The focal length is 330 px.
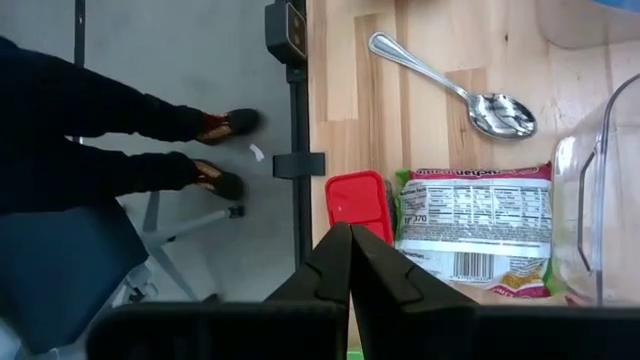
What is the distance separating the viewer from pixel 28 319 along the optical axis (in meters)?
0.894

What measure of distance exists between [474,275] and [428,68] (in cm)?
19.7

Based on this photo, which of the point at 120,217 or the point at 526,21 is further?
the point at 120,217

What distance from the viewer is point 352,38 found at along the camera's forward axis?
0.347m

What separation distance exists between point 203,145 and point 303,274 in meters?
1.423

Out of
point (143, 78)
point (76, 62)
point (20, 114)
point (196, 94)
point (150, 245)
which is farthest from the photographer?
point (76, 62)

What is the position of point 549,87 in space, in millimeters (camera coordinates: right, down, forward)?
(206, -85, 289)

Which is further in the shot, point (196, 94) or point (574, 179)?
point (196, 94)

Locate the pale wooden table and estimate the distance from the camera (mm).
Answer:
[344,100], 346 mm

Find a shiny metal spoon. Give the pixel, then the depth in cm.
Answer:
(455, 85), 30.7 cm

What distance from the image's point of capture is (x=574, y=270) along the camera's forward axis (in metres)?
0.277

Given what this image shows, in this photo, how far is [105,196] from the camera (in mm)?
859

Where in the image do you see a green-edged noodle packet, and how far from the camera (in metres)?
(471,230), 0.264 metres

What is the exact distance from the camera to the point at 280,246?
1247 millimetres

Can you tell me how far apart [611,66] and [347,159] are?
0.243 meters

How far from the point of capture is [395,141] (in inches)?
12.90

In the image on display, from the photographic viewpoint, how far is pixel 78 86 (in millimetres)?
743

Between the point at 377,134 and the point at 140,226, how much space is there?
127.7cm

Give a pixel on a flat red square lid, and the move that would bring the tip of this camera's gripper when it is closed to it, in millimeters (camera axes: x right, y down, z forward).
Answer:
[357,204], offset (18, -1, 143)

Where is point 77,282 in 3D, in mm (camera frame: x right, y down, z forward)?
(-642, 266, 849)

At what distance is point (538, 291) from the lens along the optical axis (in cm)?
27.0
